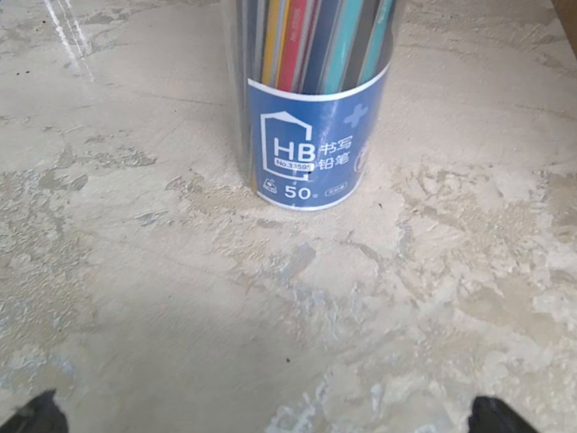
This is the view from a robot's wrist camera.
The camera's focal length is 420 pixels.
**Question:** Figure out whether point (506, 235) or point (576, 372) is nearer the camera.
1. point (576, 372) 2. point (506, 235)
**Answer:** 1. point (576, 372)

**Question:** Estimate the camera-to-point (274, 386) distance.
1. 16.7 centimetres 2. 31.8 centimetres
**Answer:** 1. 16.7 centimetres

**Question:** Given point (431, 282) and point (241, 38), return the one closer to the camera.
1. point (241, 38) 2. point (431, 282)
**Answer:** 1. point (241, 38)

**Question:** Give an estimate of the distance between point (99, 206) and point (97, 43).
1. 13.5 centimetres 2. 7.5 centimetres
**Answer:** 1. 13.5 centimetres

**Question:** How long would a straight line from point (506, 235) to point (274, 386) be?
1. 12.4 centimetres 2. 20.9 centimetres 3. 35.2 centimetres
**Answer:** 1. 12.4 centimetres

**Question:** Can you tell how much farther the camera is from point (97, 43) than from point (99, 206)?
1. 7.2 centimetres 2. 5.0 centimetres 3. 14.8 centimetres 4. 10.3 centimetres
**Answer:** 1. 7.2 centimetres

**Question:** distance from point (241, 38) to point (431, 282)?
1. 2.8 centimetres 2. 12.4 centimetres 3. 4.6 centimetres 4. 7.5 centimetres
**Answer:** 2. 12.4 centimetres

